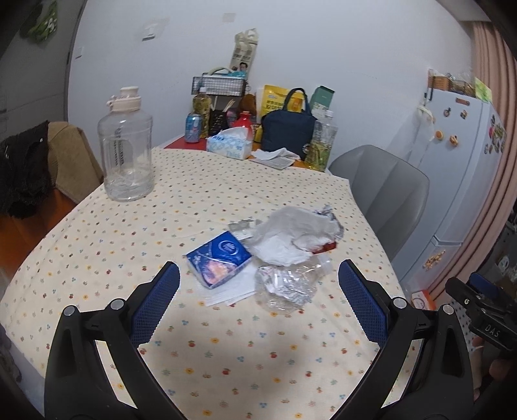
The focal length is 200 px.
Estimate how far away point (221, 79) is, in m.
0.789
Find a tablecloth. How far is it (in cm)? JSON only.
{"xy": [162, 206], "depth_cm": 35.8}
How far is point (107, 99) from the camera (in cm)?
89.7
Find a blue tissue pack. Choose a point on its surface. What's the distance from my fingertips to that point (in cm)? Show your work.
Where the fingertips would meet: pixel (258, 258), depth ≈ 13.1 cm
Blue tissue pack: pixel (219, 258), depth ≈ 24.5 cm
Forward = object depth − fingertip depth = 24.5 − 13.1 = 11.4 cm
Right of the fingertips ≈ -4.9 cm
Down from the fingertips ≈ 3.1 cm
Distance = √(forward² + right² + down²) = √(11.4² + (-4.9)² + 3.1²) = 12.8 cm
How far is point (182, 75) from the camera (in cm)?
87.4
